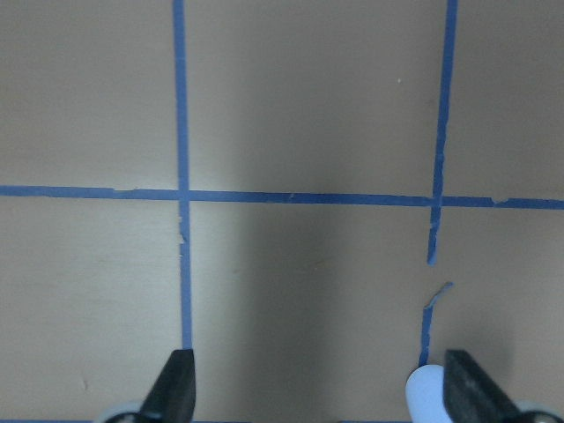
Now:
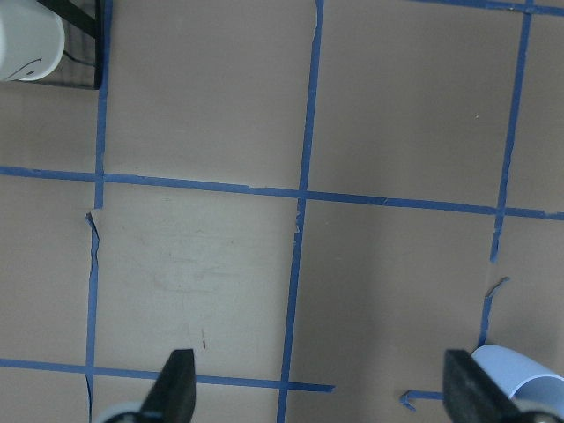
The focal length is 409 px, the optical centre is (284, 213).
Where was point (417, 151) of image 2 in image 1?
[326, 131]
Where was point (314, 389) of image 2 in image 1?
out of view
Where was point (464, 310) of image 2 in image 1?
[399, 325]
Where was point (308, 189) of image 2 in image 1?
[191, 188]
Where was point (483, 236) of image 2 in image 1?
[417, 234]
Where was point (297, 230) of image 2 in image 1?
[182, 240]
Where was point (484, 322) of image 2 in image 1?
[423, 337]
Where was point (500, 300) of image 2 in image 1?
[442, 309]
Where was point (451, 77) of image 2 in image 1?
[365, 30]
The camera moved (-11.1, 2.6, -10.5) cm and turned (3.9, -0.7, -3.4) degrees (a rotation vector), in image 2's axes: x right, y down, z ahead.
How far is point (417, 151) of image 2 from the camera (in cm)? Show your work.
Match in image 1: (326, 131)
Lens distortion: small
Corrected for the turn = (326, 131) rotated by (-3.9, 0.7, 3.4) degrees = (334, 162)
Shift in x = 334 - 417 = -83 px
Pixels from centre = 334 - 284 = 50 px
Depth = (focal length · move right - pixels from centre · move ahead) / shift = (409 · (-11.1) - 50 · (-10.5)) / (-83) = (-4539.9 - (-525)) / (-83) = -4014.9 / (-83) = 48.4 cm
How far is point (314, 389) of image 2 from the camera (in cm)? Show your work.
Match in image 1: out of view, so can't triangulate
Depth ≈ 51.2 cm
